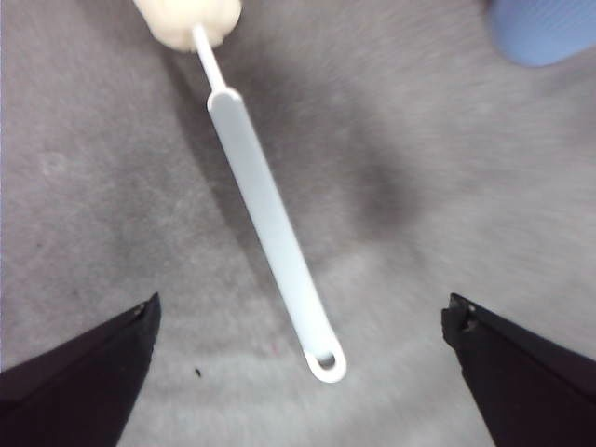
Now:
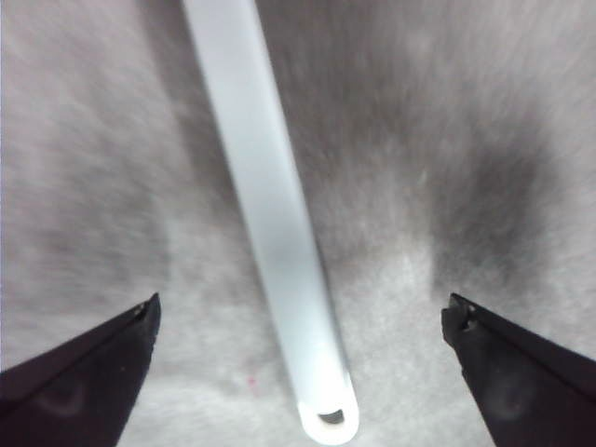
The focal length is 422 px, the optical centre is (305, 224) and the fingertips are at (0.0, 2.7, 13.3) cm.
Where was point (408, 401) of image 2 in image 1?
[374, 348]
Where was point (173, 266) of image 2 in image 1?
[217, 278]
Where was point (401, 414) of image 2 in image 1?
[372, 358]
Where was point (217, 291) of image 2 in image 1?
[246, 291]
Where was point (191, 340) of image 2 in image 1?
[233, 325]
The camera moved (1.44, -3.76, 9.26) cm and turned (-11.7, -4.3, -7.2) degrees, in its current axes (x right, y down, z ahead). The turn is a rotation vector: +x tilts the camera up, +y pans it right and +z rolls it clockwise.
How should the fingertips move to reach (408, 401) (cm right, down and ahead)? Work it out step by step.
Same point in image 1: (374, 348)
Lens distortion: small
Corrected for the turn = (374, 348) rotated by (11.7, 4.3, 7.2) degrees = (393, 269)
Parallax in y = 269 - 401 = -132 px
Pixels from centre = 269 - 224 = 45 px
Depth = (focal length * move down - pixels from centre * move ahead) / parallax = (422 * (-3.76) - 45 * 9.26) / (-132) = (-1586.72 - 416.7) / (-132) = -2003.42 / (-132) = 15.2 cm
Right of the camera = (x - centre x) * depth / focal length = (408 - 305) * 15.2 / 422 = 3.7 cm
Down from the camera = (y - centre y) * depth / focal length = (401 - 224) * 15.2 / 422 = 6.4 cm
Offset = (right, down, depth) - fingertips = (3.7, 6.4, 15.2) - (0.0, 2.7, 13.3) = (3.7, 3.7, 1.9) cm
Is that point where the fingertips would close? no
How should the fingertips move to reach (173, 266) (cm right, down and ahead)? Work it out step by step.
Same point in image 1: (217, 278)
Lens distortion: small
Corrected for the turn = (217, 278) rotated by (11.7, 4.3, 7.2) degrees = (249, 182)
Parallax in y = 182 - 266 = -84 px
Pixels from centre = 182 - 224 = -42 px
Depth = (focal length * move down - pixels from centre * move ahead) / parallax = (422 * (-3.76) - (-42) * 9.26) / (-84) = (-1586.72 - (-388.92)) / (-84) = -1197.8 / (-84) = 14.3 cm
Right of the camera = (x - centre x) * depth / focal length = (173 - 305) * 14.3 / 422 = -4.5 cm
Down from the camera = (y - centre y) * depth / focal length = (266 - 224) * 14.3 / 422 = 1.4 cm
Offset = (right, down, depth) - fingertips = (-4.5, 1.4, 14.3) - (0.0, 2.7, 13.3) = (-4.5, -1.3, 1.0) cm
Is that point where the fingertips would close? maybe
